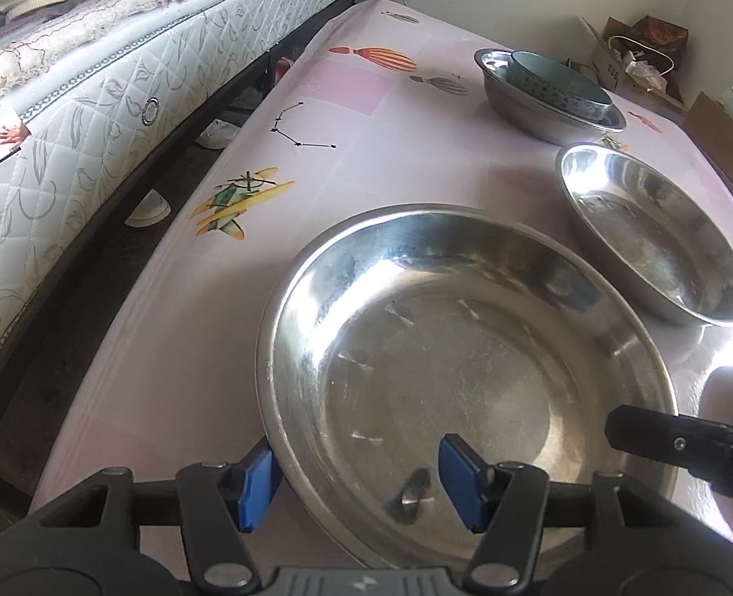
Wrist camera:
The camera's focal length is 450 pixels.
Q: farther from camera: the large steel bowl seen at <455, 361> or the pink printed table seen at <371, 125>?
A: pink printed table
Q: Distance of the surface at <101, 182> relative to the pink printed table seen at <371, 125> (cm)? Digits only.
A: 39.3
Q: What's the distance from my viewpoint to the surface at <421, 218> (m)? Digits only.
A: 0.215
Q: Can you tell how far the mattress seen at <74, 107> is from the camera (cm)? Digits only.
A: 40.8
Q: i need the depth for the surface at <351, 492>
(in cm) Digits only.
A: 15.1
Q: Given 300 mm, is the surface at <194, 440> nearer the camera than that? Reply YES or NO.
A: YES
